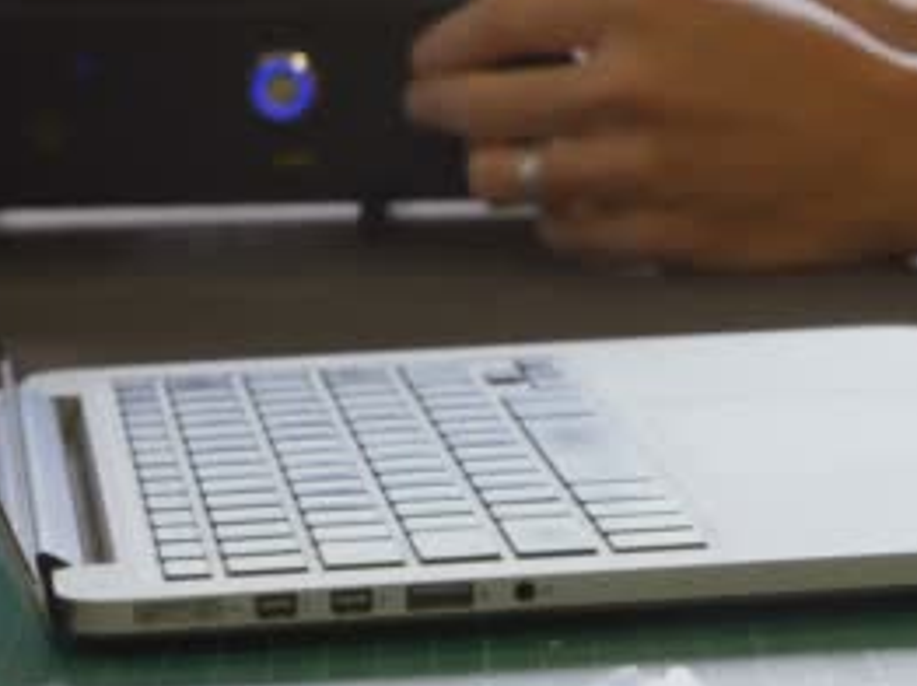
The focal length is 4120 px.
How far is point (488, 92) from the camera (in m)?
1.077
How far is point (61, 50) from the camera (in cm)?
109.0
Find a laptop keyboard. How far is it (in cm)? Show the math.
Pixel: (390, 467)
Edges: (138, 460), (677, 502)
Span in the image = sqrt((677 - 138)**2 + (502 - 460)**2) = 541 px
Physical span ~ 10.8 cm
Depth = focal length * physical span / span in the image = 4120 * 10.8 / 541 = 82.2 cm
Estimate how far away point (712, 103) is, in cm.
106.0
